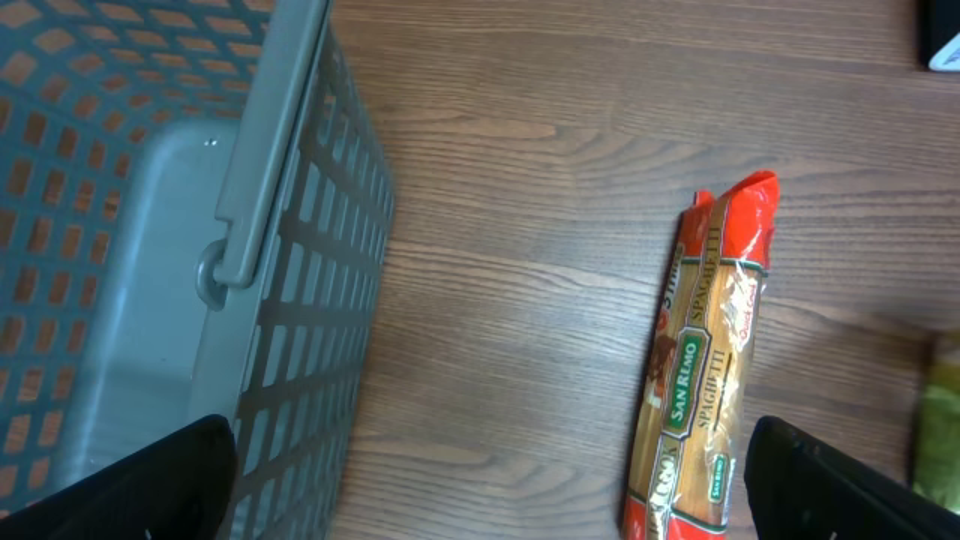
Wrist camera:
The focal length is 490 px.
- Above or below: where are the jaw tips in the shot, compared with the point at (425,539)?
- above
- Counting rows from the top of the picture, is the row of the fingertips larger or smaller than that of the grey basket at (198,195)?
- larger
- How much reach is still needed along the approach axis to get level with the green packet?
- 7.8 inches
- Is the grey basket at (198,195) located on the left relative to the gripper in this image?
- yes
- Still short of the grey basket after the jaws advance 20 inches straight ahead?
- no
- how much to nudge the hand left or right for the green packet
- right by 13.2 inches
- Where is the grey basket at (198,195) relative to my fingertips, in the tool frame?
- left by 10.3 inches; down by 2.4 inches; forward by 14.1 inches
